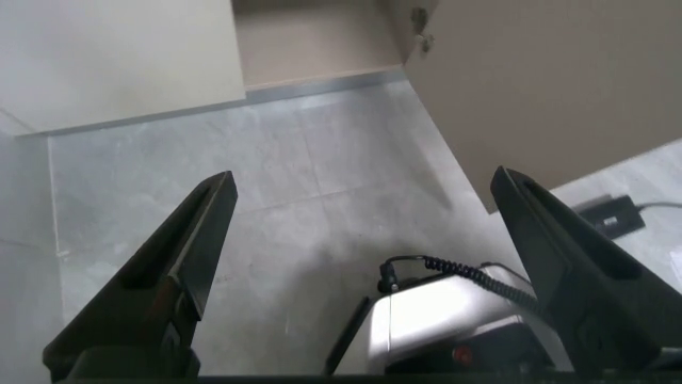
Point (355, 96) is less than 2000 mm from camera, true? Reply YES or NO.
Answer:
YES.
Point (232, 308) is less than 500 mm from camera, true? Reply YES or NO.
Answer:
NO.
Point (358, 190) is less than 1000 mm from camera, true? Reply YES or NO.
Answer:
YES.
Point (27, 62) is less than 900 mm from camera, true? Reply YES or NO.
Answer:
YES.
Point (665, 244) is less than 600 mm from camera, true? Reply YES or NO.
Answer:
NO.
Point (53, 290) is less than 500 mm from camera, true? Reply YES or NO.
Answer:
NO.
